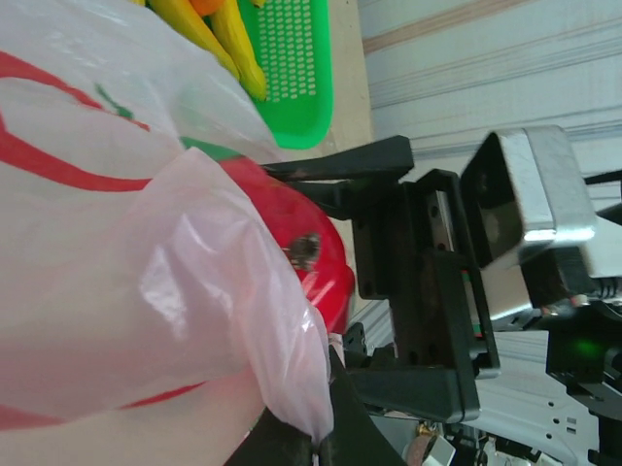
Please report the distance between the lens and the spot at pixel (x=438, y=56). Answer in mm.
about 675 mm
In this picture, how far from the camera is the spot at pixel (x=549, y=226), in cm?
about 11.1 cm
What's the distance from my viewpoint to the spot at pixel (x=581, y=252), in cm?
about 11.6 cm
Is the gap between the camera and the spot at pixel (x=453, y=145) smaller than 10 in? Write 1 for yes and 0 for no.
0
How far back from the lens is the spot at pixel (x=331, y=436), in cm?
about 6.3 cm
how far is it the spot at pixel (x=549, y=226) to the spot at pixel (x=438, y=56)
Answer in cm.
about 66.5 cm
